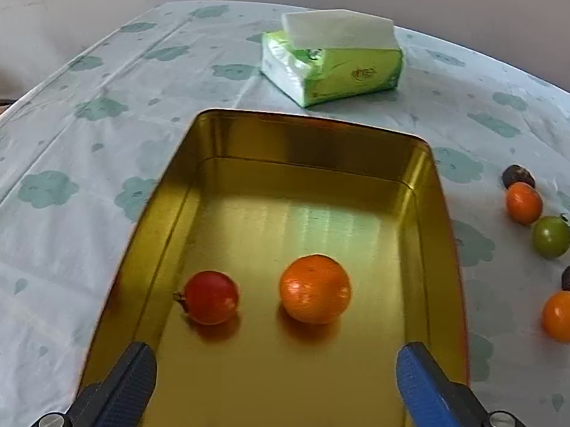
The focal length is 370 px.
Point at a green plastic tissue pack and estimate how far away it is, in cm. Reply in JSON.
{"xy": [333, 72], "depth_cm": 33.1}
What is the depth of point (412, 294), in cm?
23.1
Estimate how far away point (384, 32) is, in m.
0.34
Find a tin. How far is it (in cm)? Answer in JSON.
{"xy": [315, 141], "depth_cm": 27.1}
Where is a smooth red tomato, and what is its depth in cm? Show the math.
Pixel: (211, 298)
Endpoints: (194, 274), (226, 323)
Apparent span = sqrt((226 - 194)^2 + (323 - 274)^2) = 59 px
Physical span ≈ 3.2 cm
Distance from the camera = focal length * physical span / apparent span = 370 * 3.2 / 59 = 20.1 cm
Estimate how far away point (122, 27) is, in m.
0.51
